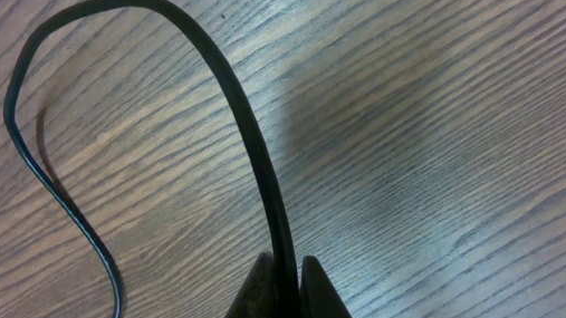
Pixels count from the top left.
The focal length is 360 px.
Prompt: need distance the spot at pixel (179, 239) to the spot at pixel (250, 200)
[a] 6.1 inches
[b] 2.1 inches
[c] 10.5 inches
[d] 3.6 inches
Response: [b] 2.1 inches

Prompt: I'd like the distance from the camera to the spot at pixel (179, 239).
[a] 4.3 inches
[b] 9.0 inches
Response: [b] 9.0 inches

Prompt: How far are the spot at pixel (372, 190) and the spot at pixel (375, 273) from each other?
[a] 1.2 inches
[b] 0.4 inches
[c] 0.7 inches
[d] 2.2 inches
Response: [d] 2.2 inches

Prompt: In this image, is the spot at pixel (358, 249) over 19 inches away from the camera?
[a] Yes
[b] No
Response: [b] No

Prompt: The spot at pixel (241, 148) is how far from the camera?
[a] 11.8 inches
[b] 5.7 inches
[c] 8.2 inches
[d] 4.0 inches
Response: [c] 8.2 inches

